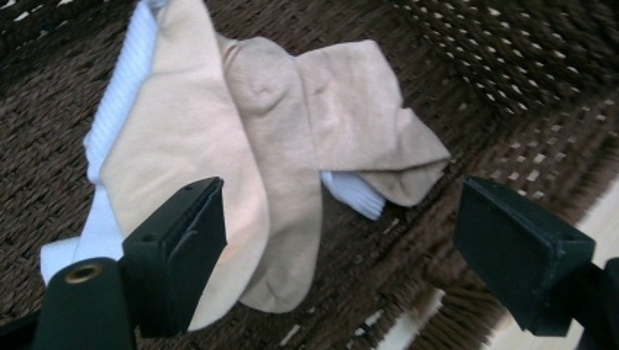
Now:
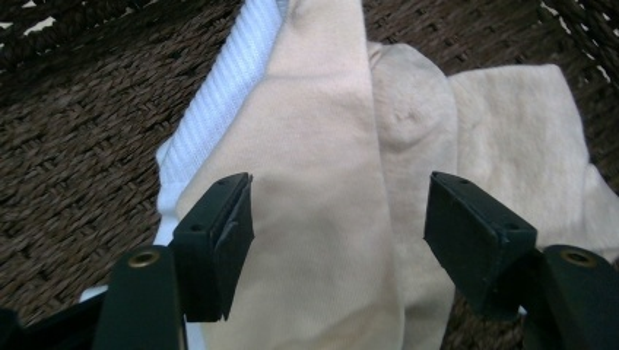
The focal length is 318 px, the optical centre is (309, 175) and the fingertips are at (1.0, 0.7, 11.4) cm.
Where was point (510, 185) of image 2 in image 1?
[351, 130]
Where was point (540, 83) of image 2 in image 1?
[361, 54]
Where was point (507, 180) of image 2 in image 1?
[349, 126]
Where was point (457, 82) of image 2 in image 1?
[302, 60]
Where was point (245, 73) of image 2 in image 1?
[138, 73]
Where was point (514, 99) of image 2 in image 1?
[346, 68]
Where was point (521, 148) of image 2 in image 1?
[355, 102]
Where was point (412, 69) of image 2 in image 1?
[262, 55]
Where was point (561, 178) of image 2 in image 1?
[379, 119]
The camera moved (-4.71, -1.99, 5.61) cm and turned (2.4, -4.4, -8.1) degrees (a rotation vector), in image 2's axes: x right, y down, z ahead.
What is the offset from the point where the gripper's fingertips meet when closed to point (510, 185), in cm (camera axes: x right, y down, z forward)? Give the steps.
Same point in image 1: (351, 130)
Lens distortion: small
With the camera's turn undone = (351, 130) rotated by (-2.4, 4.4, 8.1) degrees = (381, 151)
Parallax in x = 381 - 510 = -129 px
Pixels from centre = 381 - 309 = 72 px
Depth = (focal length * move right - pixels from centre * move ahead) / parallax = (318 * (-4.71) - 72 * 5.61) / (-129) = (-1497.78 - 403.92) / (-129) = -1901.7 / (-129) = 14.7 cm
Right of the camera = (x - centre x) * depth / focal length = (510 - 309) * 14.7 / 318 = 9.3 cm
Down from the camera = (y - centre y) * depth / focal length = (185 - 175) * 14.7 / 318 = 0.5 cm
From the fingertips = (right, down, depth) - fingertips = (9.3, 0.5, 14.7) - (1.0, 0.7, 11.4) = (8.3, -0.2, 3.3) cm
Is that point where the fingertips would close? no
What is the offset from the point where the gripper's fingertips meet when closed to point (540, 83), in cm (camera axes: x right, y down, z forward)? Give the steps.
Same point in image 1: (361, 54)
Lens distortion: small
With the camera's turn undone = (361, 54) rotated by (-2.4, 4.4, 8.1) degrees = (401, 77)
Parallax in x = 401 - 540 = -139 px
Pixels from centre = 401 - 309 = 92 px
Depth = (focal length * move right - pixels from centre * move ahead) / parallax = (318 * (-4.71) - 92 * 5.61) / (-139) = (-1497.78 - 516.12) / (-139) = -2013.9 / (-139) = 14.5 cm
Right of the camera: about 10.7 cm
Down from the camera: about -4.2 cm
From the fingertips = (right, down, depth) - fingertips = (10.7, -4.2, 14.5) - (1.0, 0.7, 11.4) = (9.7, -4.9, 3.1) cm
Is that point where the fingertips would close? no
